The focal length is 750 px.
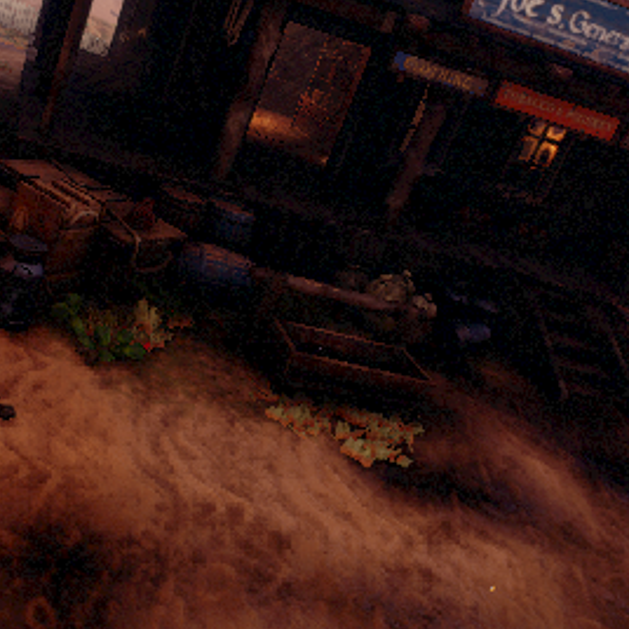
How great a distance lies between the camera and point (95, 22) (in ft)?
93.2

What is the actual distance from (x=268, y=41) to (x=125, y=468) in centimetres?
548

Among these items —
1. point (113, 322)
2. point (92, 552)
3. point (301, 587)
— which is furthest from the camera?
point (113, 322)

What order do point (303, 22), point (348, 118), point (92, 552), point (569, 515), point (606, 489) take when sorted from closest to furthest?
point (92, 552) < point (569, 515) < point (606, 489) < point (303, 22) < point (348, 118)

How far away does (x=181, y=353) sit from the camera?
7212 mm

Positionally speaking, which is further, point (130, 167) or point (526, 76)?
point (526, 76)

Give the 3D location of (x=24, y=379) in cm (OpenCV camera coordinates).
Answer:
(-228, 51, 568)

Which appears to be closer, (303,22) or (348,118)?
(303,22)

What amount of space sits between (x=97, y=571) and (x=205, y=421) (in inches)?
80.4

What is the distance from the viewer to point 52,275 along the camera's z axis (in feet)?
21.9

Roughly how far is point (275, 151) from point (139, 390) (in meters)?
7.86

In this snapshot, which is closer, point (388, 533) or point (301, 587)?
point (301, 587)

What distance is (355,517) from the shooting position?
607 centimetres

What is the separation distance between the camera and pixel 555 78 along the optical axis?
9554 millimetres

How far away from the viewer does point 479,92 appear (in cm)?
975

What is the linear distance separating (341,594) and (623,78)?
7.87 metres

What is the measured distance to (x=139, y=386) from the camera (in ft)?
20.9

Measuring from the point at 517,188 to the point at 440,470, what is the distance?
695 centimetres

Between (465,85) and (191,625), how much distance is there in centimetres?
740

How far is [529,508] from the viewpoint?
7.42 m

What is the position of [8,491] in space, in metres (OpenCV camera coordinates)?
(-1.93, 1.11, 4.60)

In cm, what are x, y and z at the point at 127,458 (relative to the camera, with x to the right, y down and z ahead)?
(-136, 102, 541)

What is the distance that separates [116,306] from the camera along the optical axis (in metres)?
7.15
